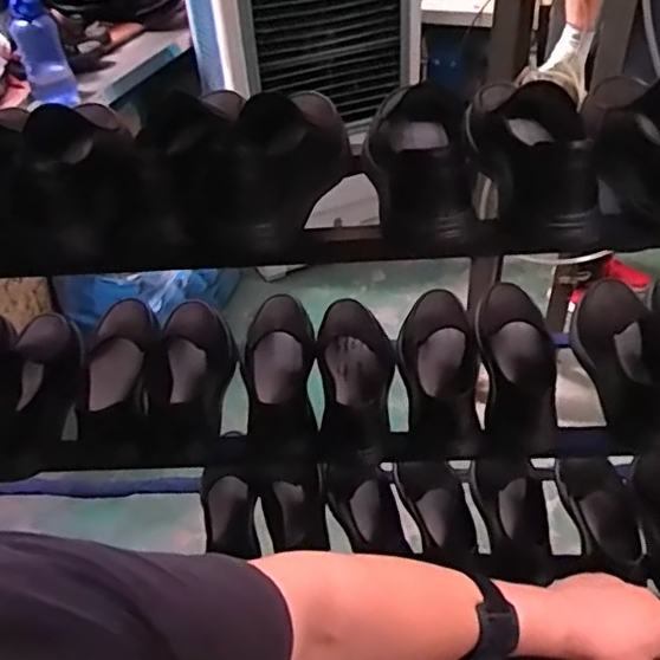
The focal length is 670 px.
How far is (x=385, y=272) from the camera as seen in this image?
2.178 metres

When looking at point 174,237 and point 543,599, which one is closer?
point 543,599

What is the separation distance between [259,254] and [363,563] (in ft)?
0.897

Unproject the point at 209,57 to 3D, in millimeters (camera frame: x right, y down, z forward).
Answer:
(-347, -789, 1926)

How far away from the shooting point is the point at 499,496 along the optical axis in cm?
104.7

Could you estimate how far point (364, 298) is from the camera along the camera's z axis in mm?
2196

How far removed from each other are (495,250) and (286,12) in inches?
57.00

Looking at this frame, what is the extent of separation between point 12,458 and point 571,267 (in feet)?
3.755

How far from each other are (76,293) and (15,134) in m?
1.146

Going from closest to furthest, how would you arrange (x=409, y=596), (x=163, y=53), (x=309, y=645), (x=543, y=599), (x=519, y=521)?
(x=309, y=645)
(x=409, y=596)
(x=543, y=599)
(x=519, y=521)
(x=163, y=53)

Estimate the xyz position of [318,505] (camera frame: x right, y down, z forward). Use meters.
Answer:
(-0.018, 0.286, 1.083)

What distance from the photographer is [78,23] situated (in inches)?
74.84

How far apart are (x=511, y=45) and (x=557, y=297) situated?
53.9 centimetres

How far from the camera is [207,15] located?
1.812 metres

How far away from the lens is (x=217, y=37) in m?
1.808

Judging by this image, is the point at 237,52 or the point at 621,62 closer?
the point at 621,62

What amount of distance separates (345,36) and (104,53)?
26.70 inches

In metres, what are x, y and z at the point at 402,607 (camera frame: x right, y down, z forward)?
(0.050, 0.189, 0.453)

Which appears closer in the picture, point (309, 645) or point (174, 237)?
point (309, 645)

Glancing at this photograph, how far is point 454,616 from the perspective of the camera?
0.472 meters

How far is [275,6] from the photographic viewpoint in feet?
5.739

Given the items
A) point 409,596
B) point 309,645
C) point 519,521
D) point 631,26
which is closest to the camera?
point 309,645

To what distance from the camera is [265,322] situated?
912 mm
